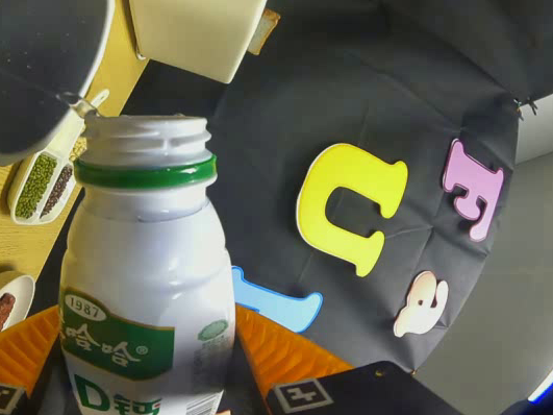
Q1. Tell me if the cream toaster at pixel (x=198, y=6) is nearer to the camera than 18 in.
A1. Yep

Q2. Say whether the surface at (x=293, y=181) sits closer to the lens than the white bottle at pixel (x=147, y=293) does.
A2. Nope

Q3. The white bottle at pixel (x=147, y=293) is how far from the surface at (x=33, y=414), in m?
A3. Approximately 0.053 m

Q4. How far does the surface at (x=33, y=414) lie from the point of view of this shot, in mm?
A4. Approximately 57 mm

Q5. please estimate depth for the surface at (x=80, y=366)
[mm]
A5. Approximately 89 mm

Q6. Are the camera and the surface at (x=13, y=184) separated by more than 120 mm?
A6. Yep

